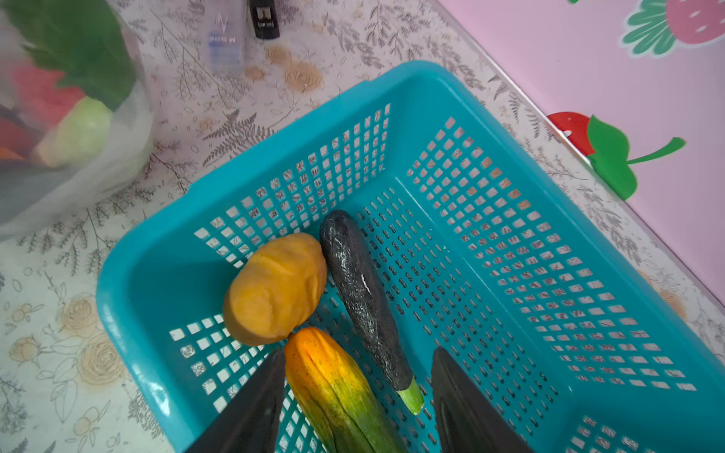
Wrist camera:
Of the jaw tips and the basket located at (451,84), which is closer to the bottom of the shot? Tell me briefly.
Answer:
The jaw tips are nearer the bottom of the shot than the basket located at (451,84).
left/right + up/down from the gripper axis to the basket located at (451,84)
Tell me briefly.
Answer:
Shift 7.6 cm to the right and 8.7 cm up.
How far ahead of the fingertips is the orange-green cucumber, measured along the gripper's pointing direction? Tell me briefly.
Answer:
The orange-green cucumber is 4.8 cm ahead.
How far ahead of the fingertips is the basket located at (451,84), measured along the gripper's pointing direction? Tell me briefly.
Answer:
The basket is 16.0 cm ahead.
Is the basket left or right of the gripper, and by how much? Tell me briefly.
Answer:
7.6 cm to the right, more or less.
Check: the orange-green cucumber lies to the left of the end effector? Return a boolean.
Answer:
true
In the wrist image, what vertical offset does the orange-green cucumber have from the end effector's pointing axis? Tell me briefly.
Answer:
Around 9.5 cm down, I think.
